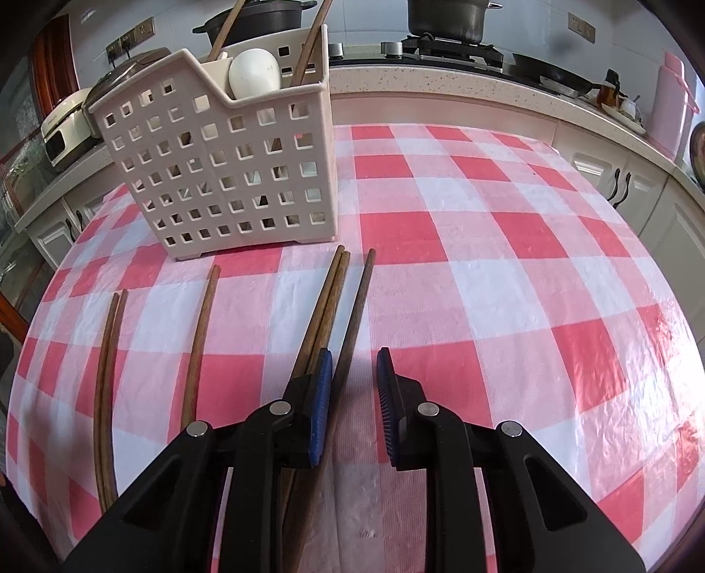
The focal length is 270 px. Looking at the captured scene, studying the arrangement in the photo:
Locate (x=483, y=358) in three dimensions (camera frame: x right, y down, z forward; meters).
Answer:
(0.068, 0.035, 0.129)

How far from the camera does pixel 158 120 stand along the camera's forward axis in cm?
10.1

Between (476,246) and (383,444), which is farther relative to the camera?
(476,246)

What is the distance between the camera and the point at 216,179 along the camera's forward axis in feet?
0.458

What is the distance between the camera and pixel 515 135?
0.353 metres

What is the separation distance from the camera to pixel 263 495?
0.141 ft

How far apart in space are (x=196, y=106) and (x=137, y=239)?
20.1cm

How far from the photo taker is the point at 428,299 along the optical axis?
155mm

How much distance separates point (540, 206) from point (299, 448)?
28.0 cm

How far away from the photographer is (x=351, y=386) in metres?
0.126

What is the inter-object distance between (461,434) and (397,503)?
0.194 feet

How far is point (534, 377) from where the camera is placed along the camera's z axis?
0.389ft

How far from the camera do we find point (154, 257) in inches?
7.87

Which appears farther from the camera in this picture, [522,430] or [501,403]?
[501,403]

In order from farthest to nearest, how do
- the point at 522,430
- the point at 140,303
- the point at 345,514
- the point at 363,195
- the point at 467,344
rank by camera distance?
the point at 363,195
the point at 140,303
the point at 467,344
the point at 345,514
the point at 522,430

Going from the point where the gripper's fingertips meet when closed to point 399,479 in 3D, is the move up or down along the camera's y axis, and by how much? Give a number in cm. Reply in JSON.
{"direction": "down", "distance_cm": 4.5}

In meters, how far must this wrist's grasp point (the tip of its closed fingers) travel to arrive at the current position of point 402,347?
0.027

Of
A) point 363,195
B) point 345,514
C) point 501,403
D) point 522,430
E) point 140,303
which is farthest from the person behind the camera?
point 363,195

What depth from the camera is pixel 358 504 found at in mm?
91

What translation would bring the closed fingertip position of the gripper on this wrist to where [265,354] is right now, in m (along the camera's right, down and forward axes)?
(-0.049, -0.002, 0.010)

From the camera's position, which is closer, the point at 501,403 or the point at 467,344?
the point at 501,403

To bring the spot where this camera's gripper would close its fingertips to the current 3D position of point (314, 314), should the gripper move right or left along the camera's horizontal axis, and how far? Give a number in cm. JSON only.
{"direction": "left", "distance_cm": 2.3}

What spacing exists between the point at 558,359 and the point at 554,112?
0.456 m

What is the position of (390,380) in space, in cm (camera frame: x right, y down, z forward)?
(1.3, 3.2, 9.4)

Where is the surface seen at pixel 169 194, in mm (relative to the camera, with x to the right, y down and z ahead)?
(-122, -64, 142)

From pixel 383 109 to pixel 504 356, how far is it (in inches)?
14.77

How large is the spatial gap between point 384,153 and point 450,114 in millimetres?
177
